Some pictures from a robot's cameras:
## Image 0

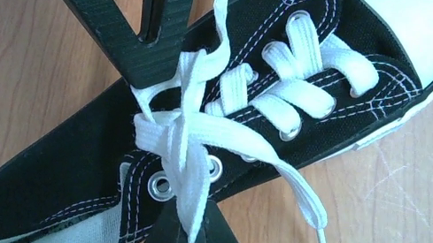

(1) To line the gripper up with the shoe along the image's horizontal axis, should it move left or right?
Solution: right
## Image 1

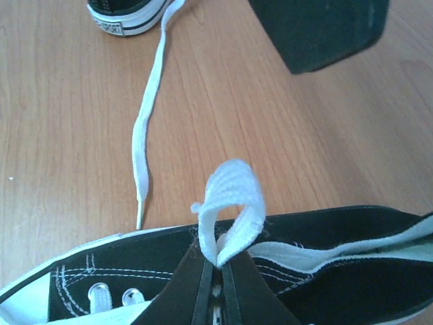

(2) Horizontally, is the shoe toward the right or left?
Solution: left
